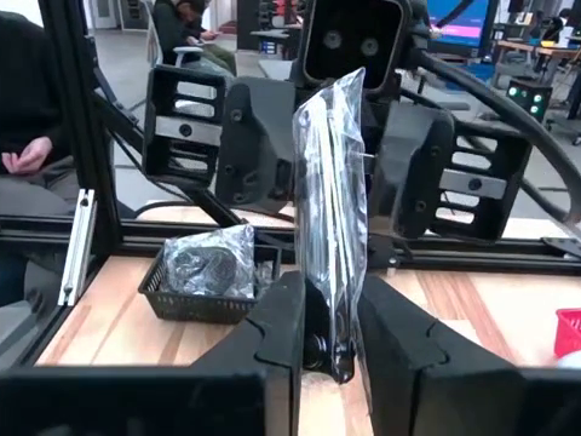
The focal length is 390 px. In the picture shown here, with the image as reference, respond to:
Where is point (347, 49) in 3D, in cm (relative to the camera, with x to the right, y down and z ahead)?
(2.9, -8.4, 19.5)

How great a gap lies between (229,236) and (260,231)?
0.462 feet

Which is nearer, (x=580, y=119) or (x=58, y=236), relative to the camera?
(x=58, y=236)

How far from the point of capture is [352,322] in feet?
0.316

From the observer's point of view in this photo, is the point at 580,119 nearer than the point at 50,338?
No

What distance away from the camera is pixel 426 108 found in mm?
172

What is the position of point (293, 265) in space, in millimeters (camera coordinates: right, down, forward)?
(5, 70, 579)

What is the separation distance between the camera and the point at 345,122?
0.121 metres

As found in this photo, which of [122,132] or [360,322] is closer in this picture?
[360,322]

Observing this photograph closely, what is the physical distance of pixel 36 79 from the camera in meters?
1.114

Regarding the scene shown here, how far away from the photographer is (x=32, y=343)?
42.8 cm

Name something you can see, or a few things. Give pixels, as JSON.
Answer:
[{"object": "clear bag", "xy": [331, 206]}]

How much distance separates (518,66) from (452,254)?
215.59 inches

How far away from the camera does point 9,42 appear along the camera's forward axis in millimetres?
1049

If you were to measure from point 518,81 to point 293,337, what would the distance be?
216.10 inches

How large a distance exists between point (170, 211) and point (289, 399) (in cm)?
65.9

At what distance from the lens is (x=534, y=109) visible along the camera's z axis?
448.5cm

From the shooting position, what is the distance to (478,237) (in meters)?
0.193
